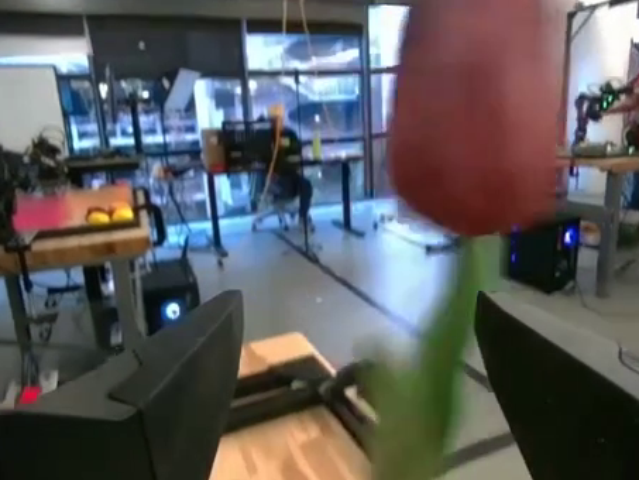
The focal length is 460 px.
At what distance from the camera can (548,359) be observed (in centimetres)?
7.7

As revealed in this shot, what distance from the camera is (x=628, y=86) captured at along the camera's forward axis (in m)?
2.921

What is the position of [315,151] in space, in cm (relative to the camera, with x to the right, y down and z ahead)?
(-3.8, -80.3, 413.1)

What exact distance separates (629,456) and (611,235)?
315.0 cm

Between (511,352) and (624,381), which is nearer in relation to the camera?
(624,381)

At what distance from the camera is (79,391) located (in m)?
0.061

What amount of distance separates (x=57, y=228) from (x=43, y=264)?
0.177 meters

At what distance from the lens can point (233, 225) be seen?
4.240m

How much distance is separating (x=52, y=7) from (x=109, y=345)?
3235mm

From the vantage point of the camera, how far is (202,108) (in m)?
4.320

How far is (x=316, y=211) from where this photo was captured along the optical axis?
4502 mm

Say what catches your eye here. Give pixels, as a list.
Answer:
- red tulip (471,106)

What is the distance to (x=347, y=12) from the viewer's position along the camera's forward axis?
14.698 ft

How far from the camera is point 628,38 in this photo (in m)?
3.242

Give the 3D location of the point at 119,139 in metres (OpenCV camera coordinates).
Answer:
(-1.706, -0.861, 3.875)

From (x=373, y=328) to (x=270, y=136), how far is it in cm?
197.3

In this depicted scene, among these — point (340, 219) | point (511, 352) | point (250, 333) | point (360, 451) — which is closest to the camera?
point (511, 352)

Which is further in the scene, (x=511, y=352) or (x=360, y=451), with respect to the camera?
(x=360, y=451)
